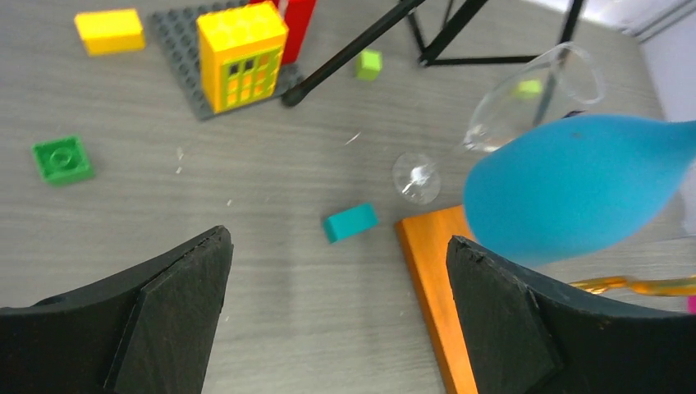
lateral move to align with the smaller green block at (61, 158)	9.2 inches to the left
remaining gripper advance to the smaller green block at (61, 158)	5.2 inches
